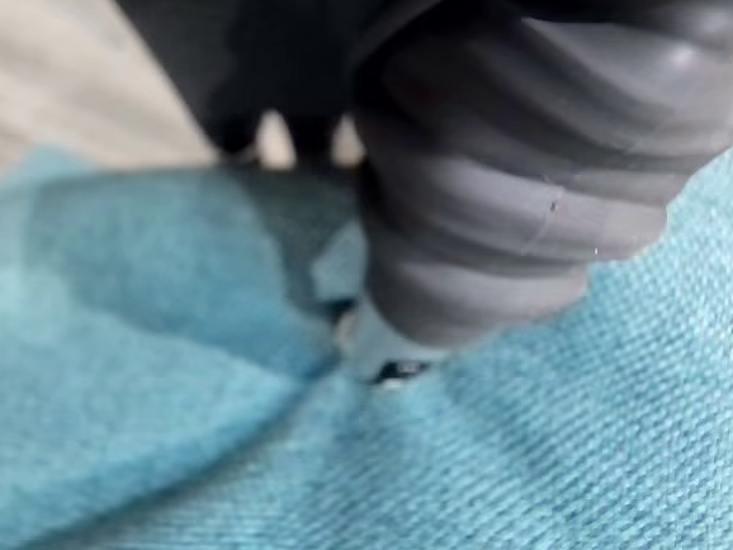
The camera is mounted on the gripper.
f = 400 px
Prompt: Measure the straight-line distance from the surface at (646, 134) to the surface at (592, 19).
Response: Approximately 1.7 cm.

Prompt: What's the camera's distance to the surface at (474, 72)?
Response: Approximately 6.0 cm.

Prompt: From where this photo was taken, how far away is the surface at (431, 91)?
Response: Approximately 6.3 cm.

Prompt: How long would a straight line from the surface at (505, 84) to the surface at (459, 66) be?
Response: Approximately 0.7 cm.

